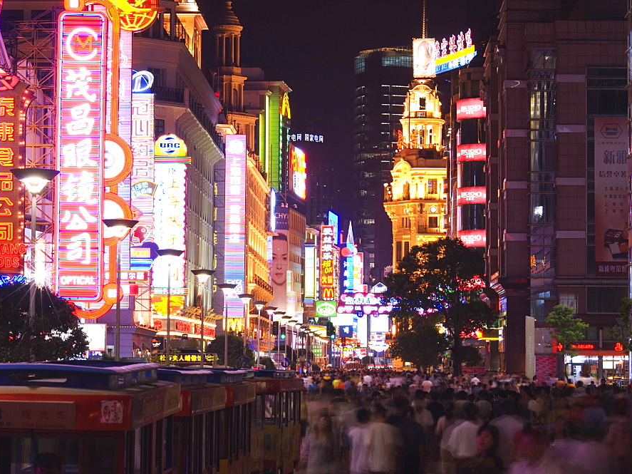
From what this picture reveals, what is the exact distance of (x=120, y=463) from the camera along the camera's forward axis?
10.2 metres

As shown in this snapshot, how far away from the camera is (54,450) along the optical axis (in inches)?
397

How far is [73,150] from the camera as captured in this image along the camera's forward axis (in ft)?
153

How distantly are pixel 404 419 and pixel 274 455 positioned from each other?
13.8 feet

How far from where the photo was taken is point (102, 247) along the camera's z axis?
153ft

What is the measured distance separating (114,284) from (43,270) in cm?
1619

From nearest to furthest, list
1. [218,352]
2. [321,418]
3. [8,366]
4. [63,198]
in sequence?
[8,366]
[321,418]
[63,198]
[218,352]

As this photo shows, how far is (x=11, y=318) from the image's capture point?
3736 centimetres

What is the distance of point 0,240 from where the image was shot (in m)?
46.0

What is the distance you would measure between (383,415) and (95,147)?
32432 millimetres

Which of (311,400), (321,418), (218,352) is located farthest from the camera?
(218,352)

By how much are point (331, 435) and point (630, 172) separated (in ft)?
178

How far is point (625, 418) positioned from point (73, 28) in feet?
117

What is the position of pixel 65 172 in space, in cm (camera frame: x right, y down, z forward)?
(-966, -250, 4639)

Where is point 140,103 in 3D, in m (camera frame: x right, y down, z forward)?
(-10.37, -7.85, 71.01)

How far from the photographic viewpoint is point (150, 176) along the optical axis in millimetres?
69520

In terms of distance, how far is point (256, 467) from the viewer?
801 inches

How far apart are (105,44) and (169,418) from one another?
121 ft

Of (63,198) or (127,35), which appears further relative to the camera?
(127,35)

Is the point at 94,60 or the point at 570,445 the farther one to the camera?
the point at 94,60

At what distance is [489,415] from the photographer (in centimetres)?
2172

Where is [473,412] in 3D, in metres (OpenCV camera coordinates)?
(2.20, 2.45, 16.87)
